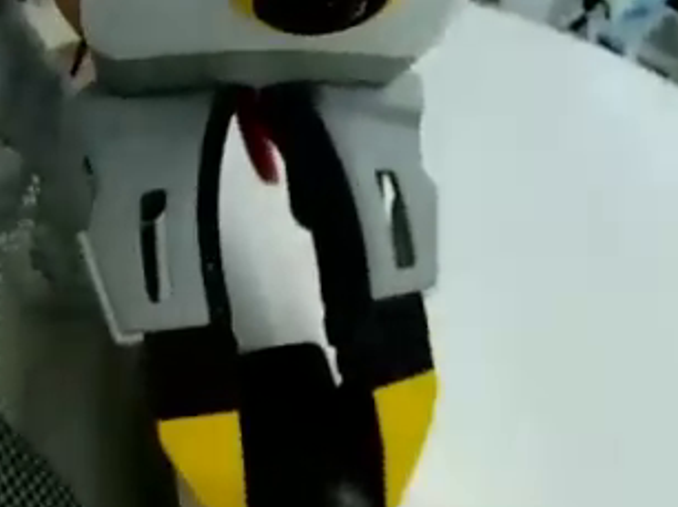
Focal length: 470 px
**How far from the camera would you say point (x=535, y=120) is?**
37.9 centimetres

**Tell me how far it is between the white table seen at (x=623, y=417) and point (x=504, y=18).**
69.2 centimetres

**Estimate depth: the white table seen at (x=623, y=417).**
18.4 centimetres

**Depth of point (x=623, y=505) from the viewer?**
15.3 centimetres

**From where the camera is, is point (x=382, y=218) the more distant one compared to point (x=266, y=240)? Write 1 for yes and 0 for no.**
0

